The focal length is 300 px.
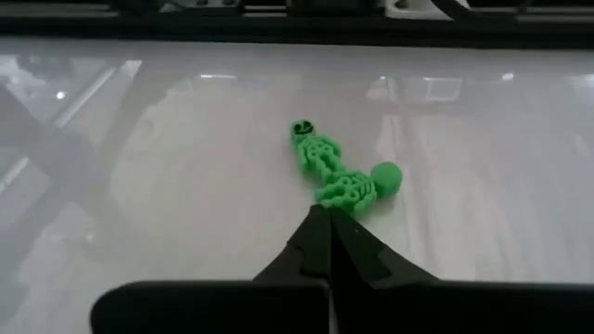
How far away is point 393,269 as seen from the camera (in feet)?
0.20

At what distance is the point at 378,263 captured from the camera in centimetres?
6.4

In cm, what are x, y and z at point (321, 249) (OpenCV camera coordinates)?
(0.5, 1.9, 7.2)

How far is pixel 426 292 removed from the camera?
0.119 feet

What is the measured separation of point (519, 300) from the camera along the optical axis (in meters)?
0.03

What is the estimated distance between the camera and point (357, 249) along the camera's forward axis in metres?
0.07

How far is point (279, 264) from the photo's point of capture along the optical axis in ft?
0.21

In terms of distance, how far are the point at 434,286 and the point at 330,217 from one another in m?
0.06

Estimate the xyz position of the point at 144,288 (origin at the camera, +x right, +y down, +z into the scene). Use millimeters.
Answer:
(-18, 14, 35)

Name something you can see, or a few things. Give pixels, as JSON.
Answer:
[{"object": "table", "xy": [187, 186]}, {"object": "green skeleton", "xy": [329, 167]}]

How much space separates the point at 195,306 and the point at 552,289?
0.135 ft

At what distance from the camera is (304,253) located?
0.225 feet

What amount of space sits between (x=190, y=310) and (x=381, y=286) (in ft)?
0.11

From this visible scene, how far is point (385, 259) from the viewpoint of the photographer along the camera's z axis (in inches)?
2.62
